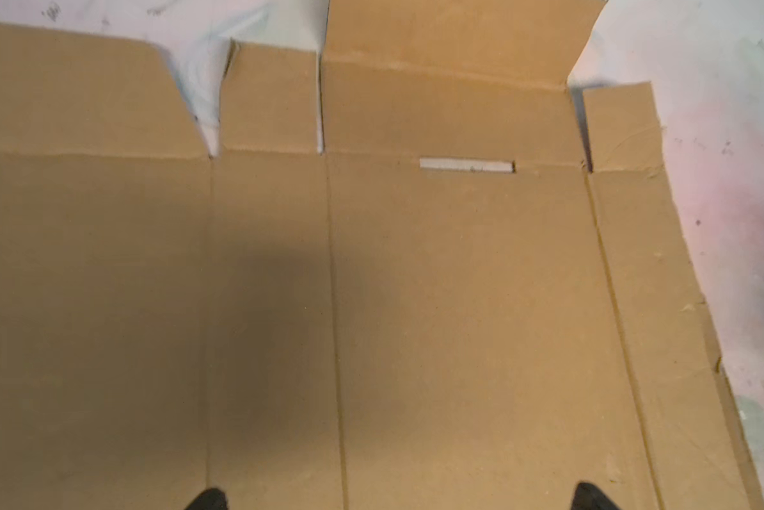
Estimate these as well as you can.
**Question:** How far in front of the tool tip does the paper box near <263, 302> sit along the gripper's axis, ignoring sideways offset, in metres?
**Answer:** 0.099 m

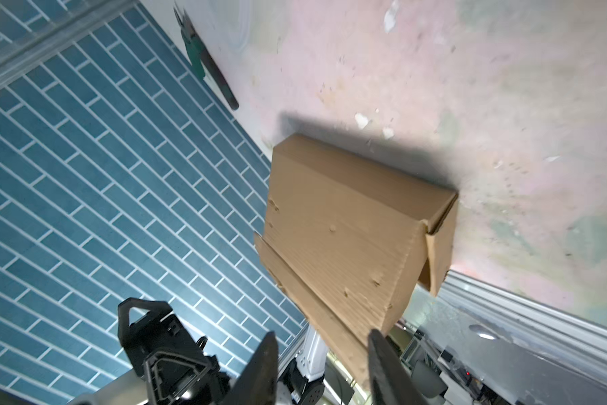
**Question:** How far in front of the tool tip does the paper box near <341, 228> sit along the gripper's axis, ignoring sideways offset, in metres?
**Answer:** 0.157 m

